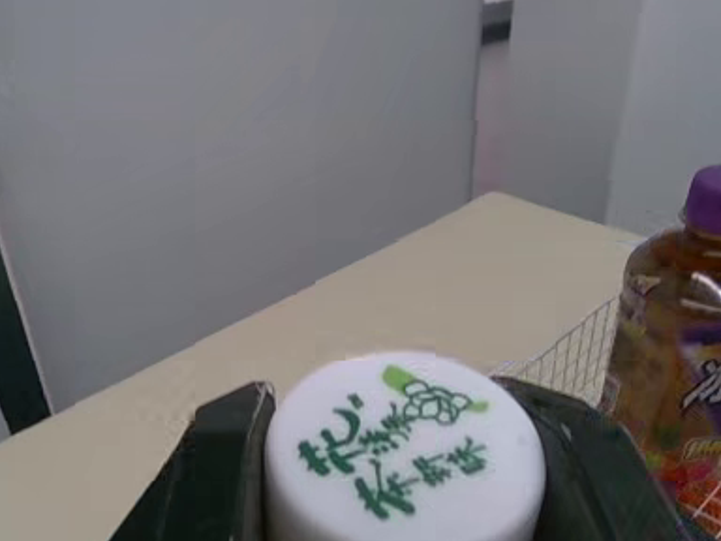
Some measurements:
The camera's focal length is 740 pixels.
Checking: how far is the spot at <567, 464> from my camera right now? Report lengths in meters. Round it.
approximately 0.07 metres

Depth to the spot at <690, 372>, please. Report lengths in meters. Round it.
approximately 0.29 metres

Need depth of the spot at <455, 406> from the camera. Report lengths in meters. Round it.
approximately 0.08 metres

How far is the spot at <554, 419> from the spot at <297, 404>? Report lengths in meters. Round it.
approximately 0.03 metres

The spot at <318, 446> — depth? Report lengths in meters. Round it.
approximately 0.08 metres

